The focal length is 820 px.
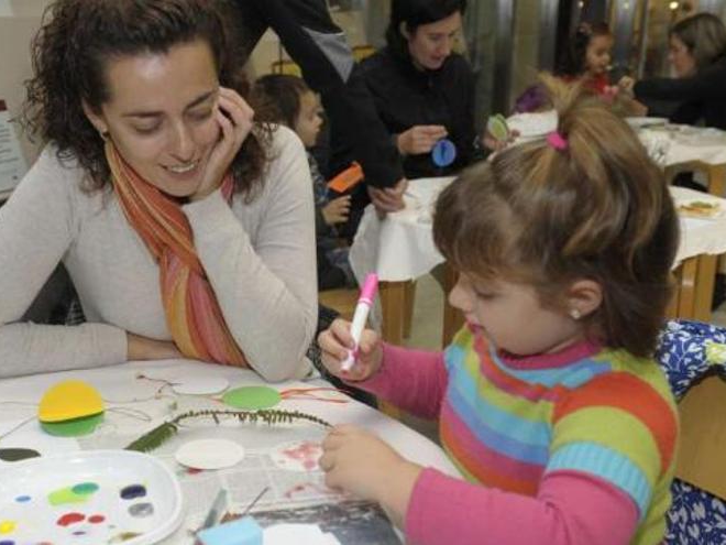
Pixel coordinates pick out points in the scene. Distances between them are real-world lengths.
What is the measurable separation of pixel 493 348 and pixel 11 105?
1805 millimetres

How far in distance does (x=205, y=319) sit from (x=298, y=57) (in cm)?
119

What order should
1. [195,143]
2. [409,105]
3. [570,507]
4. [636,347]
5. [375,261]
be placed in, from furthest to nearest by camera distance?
1. [409,105]
2. [375,261]
3. [195,143]
4. [636,347]
5. [570,507]

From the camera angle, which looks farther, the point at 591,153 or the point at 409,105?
the point at 409,105

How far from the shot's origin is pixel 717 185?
3.66 m

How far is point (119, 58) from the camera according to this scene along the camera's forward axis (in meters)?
1.15

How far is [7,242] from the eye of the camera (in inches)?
47.1

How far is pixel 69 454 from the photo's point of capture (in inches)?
35.6

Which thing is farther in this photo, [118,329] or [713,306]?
[713,306]

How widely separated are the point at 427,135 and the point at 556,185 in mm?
2038

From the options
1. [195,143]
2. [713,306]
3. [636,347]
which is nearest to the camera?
[636,347]

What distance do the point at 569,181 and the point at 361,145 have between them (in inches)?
63.1

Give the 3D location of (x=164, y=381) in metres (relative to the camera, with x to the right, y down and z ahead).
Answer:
(-0.29, 0.16, 1.16)

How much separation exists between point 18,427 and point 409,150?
6.74 feet

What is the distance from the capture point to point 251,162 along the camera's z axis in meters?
1.32

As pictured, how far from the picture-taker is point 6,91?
7.39ft

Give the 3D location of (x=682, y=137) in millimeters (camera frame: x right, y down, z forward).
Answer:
(1409, -598, 3685)

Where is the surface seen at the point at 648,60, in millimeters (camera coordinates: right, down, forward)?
(2106, -1569, 6151)

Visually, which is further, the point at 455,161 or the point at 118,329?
the point at 455,161

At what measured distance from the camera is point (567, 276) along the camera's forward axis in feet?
2.86

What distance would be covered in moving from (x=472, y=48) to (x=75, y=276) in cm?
552

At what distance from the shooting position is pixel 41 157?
127 cm

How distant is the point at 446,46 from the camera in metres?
2.90
